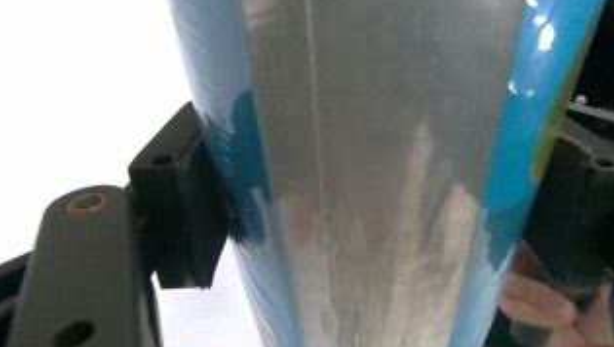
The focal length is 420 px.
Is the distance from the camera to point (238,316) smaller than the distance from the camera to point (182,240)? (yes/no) no
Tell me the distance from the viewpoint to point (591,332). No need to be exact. roughly 25 cm
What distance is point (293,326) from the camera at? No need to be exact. roughly 9 cm
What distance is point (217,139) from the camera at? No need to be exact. roughly 7 cm
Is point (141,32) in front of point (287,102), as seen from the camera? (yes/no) no
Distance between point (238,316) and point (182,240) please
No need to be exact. roughly 22 cm
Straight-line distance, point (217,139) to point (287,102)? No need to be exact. roughly 2 cm
